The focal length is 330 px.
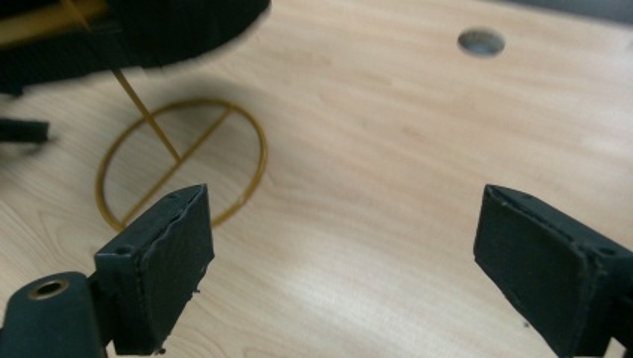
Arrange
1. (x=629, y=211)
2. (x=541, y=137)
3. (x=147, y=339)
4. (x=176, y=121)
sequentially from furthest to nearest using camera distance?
(x=176, y=121) > (x=541, y=137) > (x=629, y=211) > (x=147, y=339)

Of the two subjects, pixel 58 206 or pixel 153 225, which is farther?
pixel 58 206

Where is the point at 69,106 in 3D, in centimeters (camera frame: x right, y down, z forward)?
(-27.6, -8.1, 36.1)

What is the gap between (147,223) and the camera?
0.071 meters

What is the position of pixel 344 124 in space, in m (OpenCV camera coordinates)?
(0.027, -0.052, 0.314)

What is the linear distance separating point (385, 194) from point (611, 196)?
174 mm

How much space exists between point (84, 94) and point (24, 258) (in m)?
0.194

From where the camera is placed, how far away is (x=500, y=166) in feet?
0.902

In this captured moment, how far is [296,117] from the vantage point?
1.066 ft

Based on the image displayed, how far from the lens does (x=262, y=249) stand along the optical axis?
253 millimetres

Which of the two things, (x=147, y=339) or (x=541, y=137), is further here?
(x=541, y=137)

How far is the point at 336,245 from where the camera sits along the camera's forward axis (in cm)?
25.0

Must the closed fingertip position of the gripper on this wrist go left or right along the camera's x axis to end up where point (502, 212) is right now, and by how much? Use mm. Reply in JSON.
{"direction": "right", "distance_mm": 39}

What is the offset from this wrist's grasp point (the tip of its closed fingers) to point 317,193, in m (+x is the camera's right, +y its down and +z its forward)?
(-0.008, 0.006, 0.164)

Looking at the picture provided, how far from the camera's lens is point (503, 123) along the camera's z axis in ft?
0.980

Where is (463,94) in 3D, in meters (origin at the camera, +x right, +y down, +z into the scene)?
(0.147, -0.084, 0.321)

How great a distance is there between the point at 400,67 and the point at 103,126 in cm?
32.2

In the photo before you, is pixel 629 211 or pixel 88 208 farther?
pixel 88 208

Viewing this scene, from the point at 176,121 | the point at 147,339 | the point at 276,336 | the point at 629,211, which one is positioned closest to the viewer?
the point at 147,339

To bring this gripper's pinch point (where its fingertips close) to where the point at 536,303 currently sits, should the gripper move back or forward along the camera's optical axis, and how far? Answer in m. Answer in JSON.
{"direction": "back", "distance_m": 0.040}

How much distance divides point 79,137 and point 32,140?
38 mm

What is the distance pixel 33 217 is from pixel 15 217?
0.056 ft

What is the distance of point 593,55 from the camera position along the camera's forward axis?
1.104ft

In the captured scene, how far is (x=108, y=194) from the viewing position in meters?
0.293

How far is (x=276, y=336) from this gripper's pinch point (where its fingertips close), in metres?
0.151

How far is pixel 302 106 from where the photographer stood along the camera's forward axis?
33.2 centimetres

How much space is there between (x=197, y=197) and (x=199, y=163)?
235mm
